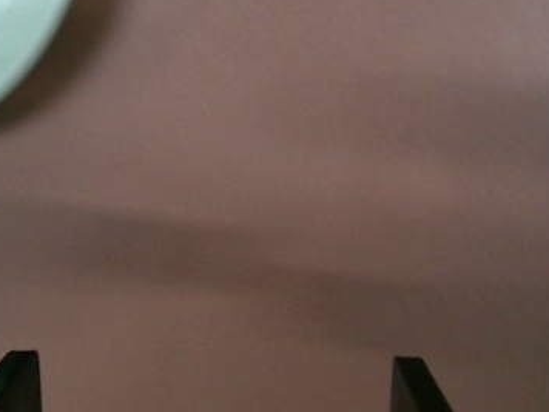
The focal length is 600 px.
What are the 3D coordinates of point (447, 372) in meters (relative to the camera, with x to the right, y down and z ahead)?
(0.075, 0.071, 0.265)

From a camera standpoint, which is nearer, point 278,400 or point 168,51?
point 168,51

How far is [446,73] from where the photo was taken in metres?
0.228

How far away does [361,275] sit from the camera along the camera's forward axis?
254 mm

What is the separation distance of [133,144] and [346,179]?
8.7 cm

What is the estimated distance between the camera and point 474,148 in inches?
9.30

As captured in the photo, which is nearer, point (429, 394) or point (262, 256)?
point (429, 394)

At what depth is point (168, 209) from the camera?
0.814 feet

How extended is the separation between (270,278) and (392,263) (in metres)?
0.051

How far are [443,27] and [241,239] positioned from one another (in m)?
0.116

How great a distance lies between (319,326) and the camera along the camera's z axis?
0.261 metres

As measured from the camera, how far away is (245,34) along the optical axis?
226 millimetres

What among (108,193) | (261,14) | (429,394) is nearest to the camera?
(429,394)

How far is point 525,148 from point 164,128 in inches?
5.62

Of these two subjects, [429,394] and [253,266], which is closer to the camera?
[429,394]

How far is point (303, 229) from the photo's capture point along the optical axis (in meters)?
0.249

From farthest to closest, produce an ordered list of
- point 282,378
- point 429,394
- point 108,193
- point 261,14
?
point 282,378, point 108,193, point 261,14, point 429,394

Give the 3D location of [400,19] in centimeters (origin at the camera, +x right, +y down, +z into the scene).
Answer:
(4.7, -7.1, 22.3)

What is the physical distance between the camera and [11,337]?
0.269m

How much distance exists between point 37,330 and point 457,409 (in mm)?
188

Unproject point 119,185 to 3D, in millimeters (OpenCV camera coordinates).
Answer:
(-64, -8, 246)

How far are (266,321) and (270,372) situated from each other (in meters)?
0.025

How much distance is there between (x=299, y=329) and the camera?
262 mm
